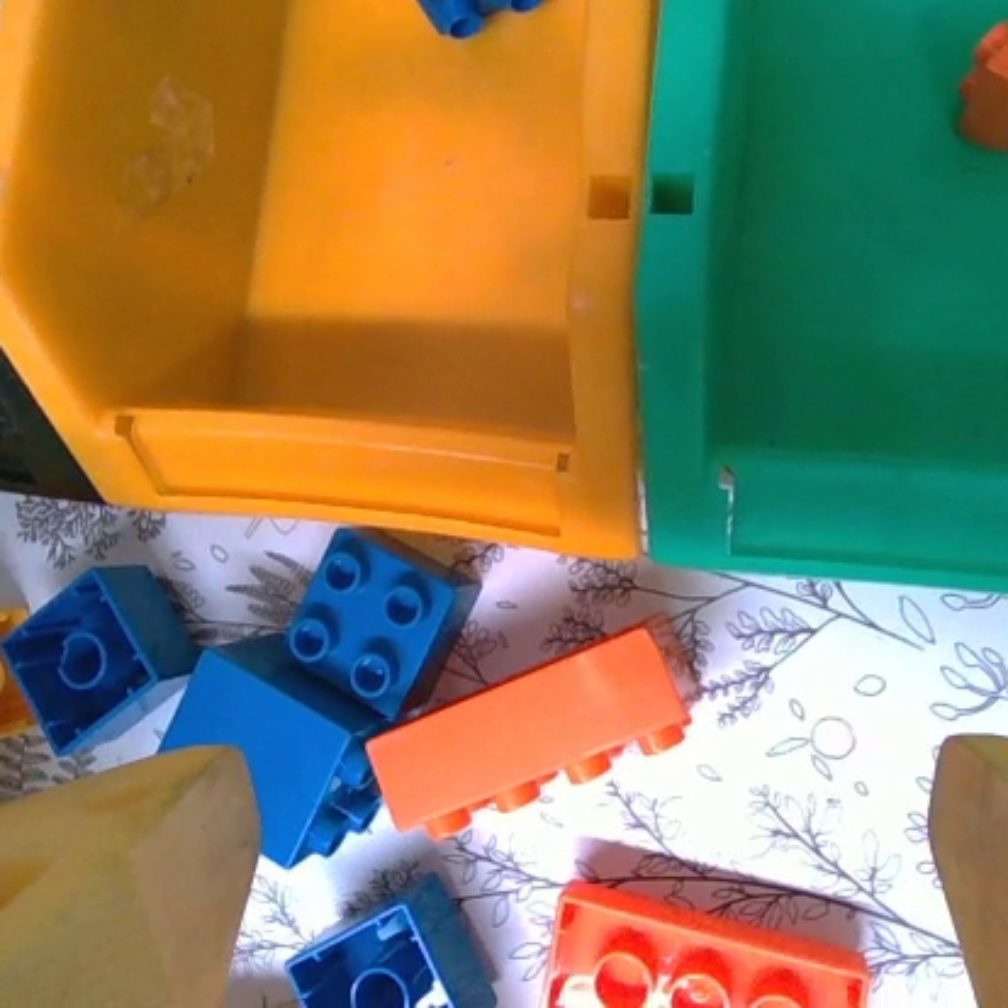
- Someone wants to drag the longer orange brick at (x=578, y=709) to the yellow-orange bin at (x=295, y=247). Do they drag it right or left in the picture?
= left
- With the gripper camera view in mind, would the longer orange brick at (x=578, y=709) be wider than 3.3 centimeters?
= no
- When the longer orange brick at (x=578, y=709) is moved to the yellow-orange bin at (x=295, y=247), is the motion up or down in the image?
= up
